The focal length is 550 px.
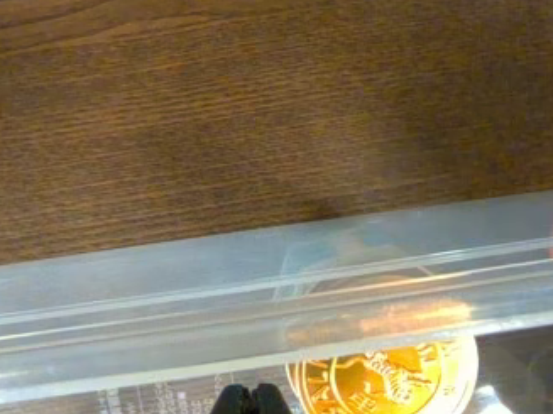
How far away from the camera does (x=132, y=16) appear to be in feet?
0.503

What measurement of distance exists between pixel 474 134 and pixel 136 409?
134 mm

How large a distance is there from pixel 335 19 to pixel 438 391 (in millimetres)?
106

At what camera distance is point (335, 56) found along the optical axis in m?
0.159

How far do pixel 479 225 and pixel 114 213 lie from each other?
107 millimetres

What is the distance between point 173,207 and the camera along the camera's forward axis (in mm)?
162

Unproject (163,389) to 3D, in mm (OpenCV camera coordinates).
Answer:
(-35, 57, 169)

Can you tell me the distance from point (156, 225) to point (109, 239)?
0.58 inches

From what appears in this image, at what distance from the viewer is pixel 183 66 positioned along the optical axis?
15.6cm

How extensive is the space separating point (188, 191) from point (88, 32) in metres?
0.053

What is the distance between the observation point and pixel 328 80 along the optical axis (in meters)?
0.160

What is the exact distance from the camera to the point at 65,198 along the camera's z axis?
159 millimetres

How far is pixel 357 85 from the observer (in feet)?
0.527

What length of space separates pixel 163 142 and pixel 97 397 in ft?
0.270

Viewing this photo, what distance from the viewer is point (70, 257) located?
6.27 inches

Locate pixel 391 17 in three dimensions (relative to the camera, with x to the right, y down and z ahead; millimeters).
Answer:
(33, -54, 158)

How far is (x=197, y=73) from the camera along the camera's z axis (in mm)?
157

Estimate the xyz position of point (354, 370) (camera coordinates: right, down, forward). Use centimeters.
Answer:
(2.0, 4.3, 14.4)
